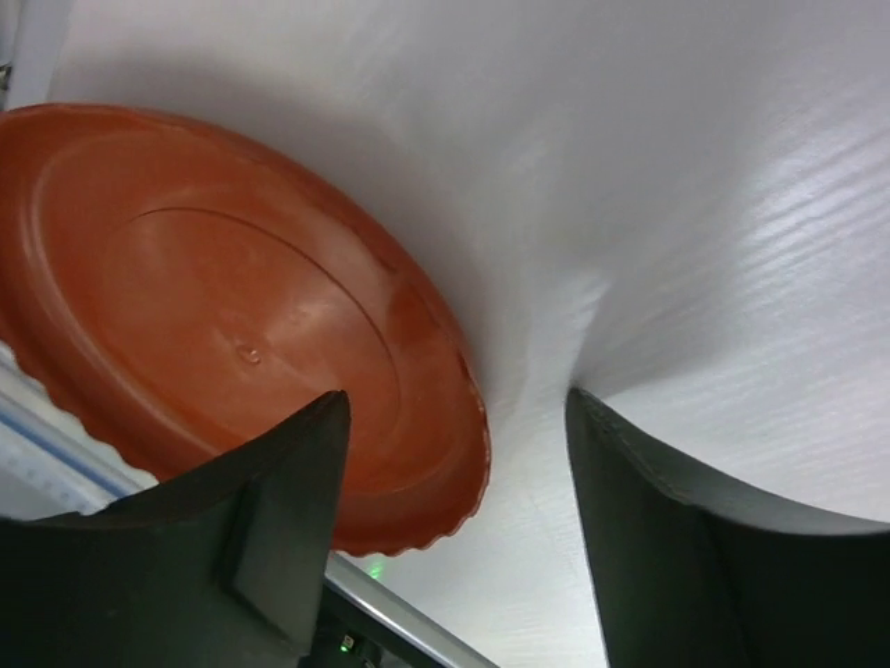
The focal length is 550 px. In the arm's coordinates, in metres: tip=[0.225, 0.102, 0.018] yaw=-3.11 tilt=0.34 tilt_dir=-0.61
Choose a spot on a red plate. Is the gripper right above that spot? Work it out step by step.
Red plate: at (192, 285)
Where the gripper would land: (458, 398)
Gap right in the picture ≈ -0.081 m
Gap up in the picture ≈ 0.023 m
Picture right, in the arm's axes = (cos(yaw), sin(yaw)) = (cos(-3.11), sin(-3.11)) = (-1.000, -0.032)
Picture up, in the arm's axes = (-sin(yaw), cos(yaw)) = (0.032, -1.000)
Move = gap right · picture right + gap up · picture up = -0.081 · (-1.000, -0.032) + 0.023 · (0.032, -1.000) = (0.082, -0.020) m
New position = tip + move = (0.225, 0.102) + (0.082, -0.020) = (0.307, 0.082) m
Length of the move = √(0.082² + (-0.020)²) = 0.084 m
Lined up (within 0.02 m)? 0.084 ≥ 0.02, so no
